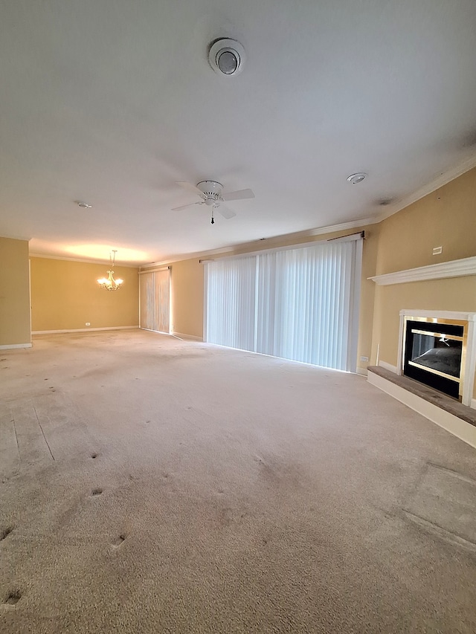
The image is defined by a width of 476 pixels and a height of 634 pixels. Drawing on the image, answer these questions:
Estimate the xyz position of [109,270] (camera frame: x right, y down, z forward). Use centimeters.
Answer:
(-462, -166, 920)

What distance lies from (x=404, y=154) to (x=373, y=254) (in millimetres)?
2082

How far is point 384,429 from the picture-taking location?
2.52 m

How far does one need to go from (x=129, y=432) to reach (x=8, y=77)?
8.97 ft

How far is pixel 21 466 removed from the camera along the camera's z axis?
186cm

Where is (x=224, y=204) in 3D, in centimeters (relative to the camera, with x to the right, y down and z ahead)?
(-20, -167, 380)

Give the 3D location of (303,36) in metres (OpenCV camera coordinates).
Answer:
(0.34, -1.49, 1.35)

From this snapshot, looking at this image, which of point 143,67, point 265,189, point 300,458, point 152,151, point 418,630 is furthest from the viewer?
point 265,189

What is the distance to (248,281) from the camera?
6.29 metres

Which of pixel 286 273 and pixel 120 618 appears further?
pixel 286 273

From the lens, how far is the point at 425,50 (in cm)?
143

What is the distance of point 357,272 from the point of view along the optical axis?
447cm

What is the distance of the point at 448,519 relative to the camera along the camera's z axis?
147cm

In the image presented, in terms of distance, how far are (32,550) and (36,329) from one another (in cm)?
887

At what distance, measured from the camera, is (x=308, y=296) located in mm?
5117

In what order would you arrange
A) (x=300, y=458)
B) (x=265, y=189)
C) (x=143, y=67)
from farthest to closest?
(x=265, y=189)
(x=300, y=458)
(x=143, y=67)

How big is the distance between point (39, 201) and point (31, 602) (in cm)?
443

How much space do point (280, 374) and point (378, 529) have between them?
3.04 metres

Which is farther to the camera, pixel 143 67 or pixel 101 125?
pixel 101 125

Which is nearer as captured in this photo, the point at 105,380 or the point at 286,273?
the point at 105,380

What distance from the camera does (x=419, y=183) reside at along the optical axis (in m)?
2.99

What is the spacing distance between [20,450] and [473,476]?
3.45 meters

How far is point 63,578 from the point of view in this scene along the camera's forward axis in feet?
3.63
